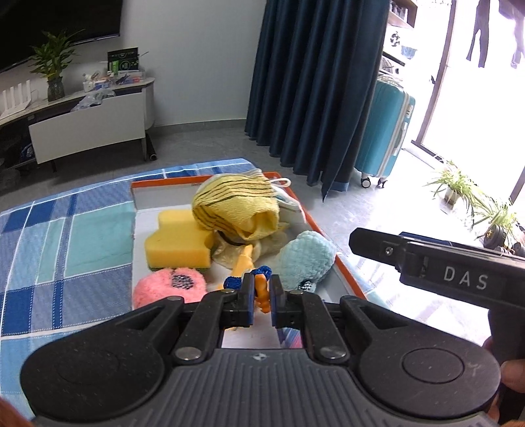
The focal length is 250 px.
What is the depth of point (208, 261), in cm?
21.6
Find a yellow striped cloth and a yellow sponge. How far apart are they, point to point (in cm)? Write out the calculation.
Yellow striped cloth: at (230, 203), depth ≈ 21.8 cm
Yellow sponge: at (179, 243), depth ≈ 21.6 cm
Difference in the image plane ≈ 5.9 cm
Depth difference = 21.8 - 21.6 = 0.2 cm
Straight-line distance = √(difference in the image plane² + depth difference²) = √(5.9² + 0.2²) = 5.9 cm
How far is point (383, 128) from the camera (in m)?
1.065
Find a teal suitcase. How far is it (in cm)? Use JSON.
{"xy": [392, 105], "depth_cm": 96.9}
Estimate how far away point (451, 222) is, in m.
1.244
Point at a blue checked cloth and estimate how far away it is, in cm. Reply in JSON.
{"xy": [66, 246], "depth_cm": 25.7}
